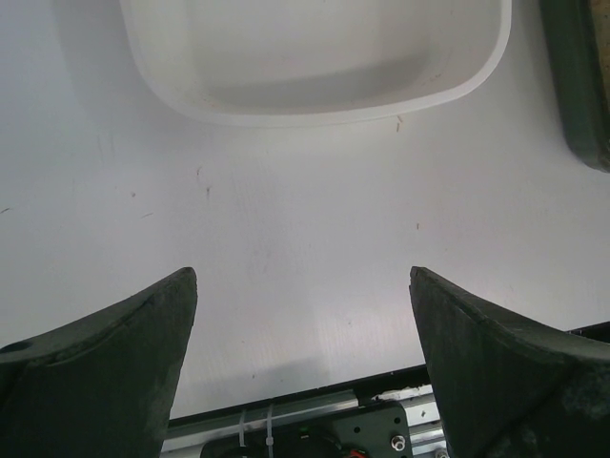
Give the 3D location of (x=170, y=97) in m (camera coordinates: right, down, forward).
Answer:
(-0.094, -0.090, 0.252)

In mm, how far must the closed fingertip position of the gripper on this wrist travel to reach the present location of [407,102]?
177

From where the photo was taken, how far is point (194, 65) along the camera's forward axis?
0.327 meters

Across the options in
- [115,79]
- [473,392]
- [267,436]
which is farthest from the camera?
[267,436]

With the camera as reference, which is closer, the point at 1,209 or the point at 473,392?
the point at 473,392

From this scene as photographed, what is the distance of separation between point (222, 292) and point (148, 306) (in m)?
0.243

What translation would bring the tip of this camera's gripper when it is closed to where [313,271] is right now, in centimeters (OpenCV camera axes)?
(0.7, 2.1, 19.9)

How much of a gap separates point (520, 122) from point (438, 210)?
0.117m

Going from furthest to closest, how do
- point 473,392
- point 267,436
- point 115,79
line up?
point 267,436
point 115,79
point 473,392

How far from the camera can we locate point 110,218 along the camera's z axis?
1.088 ft

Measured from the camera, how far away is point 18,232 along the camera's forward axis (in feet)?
1.072

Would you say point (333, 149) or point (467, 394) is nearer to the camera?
point (467, 394)

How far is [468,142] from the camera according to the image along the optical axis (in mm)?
352

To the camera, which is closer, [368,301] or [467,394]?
[467,394]

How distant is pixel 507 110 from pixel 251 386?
0.361 m

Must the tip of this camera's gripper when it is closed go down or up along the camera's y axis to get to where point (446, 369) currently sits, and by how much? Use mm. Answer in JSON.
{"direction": "down", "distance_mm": 23}

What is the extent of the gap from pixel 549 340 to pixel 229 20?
13.69 inches

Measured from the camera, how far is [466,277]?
361mm

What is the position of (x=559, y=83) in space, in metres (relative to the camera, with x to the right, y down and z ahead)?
(0.236, -0.137, 0.344)

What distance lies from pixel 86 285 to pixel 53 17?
0.235 meters

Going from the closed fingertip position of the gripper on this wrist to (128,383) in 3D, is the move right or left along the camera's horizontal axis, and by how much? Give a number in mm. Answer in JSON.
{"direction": "left", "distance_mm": 43}

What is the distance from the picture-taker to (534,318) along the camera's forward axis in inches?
14.57

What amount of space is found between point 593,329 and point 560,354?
0.410m

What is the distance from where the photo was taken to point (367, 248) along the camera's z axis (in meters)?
0.351

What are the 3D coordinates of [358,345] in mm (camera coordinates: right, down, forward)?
(49, 112, 357)

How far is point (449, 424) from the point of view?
109 millimetres

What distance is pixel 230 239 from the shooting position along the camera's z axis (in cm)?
34.1
